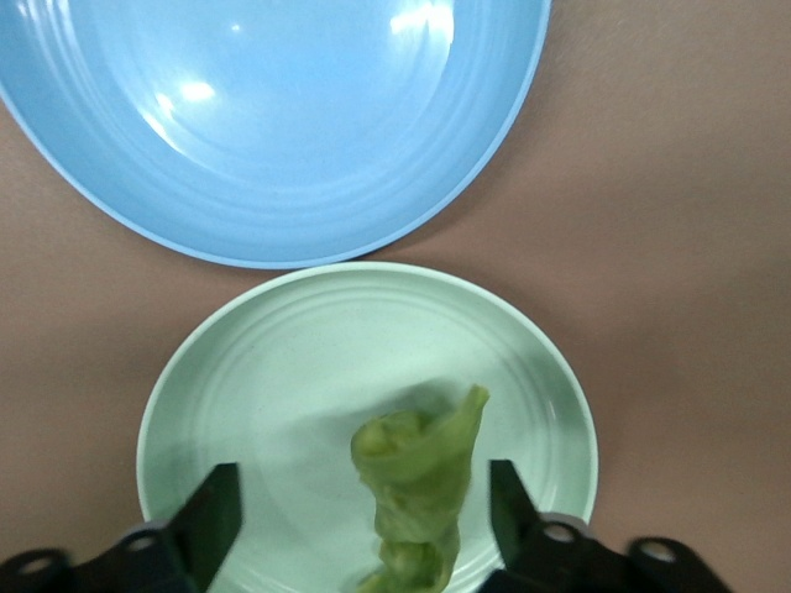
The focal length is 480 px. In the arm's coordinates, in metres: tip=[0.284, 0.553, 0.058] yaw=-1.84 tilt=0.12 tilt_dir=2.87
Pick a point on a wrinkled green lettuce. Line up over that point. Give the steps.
Wrinkled green lettuce: at (410, 456)
Where the gripper would land: (371, 422)
Offset right in the image ≈ 0.016 m
Offset up in the image ≈ -0.005 m
Image right, in the arm's axes = (cos(yaw), sin(yaw)) = (cos(-1.84), sin(-1.84)) = (-0.266, -0.964)
Image up, in the arm's axes = (-sin(yaw), cos(yaw)) = (0.964, -0.266)
Move = offset right × image right + offset up × image up = 0.016 × (-0.266, -0.964) + (-0.005) × (0.964, -0.266) = (-0.009, -0.014) m
New position = tip + move = (0.284, 0.553) + (-0.009, -0.014) = (0.275, 0.539) m
Length of the move = √((-0.009)² + (-0.014)²) = 0.017 m
Lined up before moving (within 0.02 m)? 0.017 < 0.02, so yes
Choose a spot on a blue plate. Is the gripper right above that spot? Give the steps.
Blue plate: at (273, 132)
Where the gripper would land: (371, 422)
Offset right in the image ≈ -0.037 m
Offset up in the image ≈ 0.118 m
Image right, in the arm's axes = (cos(yaw), sin(yaw)) = (cos(-1.84), sin(-1.84)) = (-0.266, -0.964)
Image up, in the arm's axes = (-sin(yaw), cos(yaw)) = (0.964, -0.266)
Move = offset right × image right + offset up × image up = -0.037 × (-0.266, -0.964) + 0.118 × (0.964, -0.266) = (0.124, 0.004) m
New position = tip + move = (0.284, 0.553) + (0.124, 0.004) = (0.408, 0.557) m
Length of the move = √(0.124² + 0.004²) = 0.124 m
Lined up (within 0.02 m)? 0.124 ≥ 0.02, so no
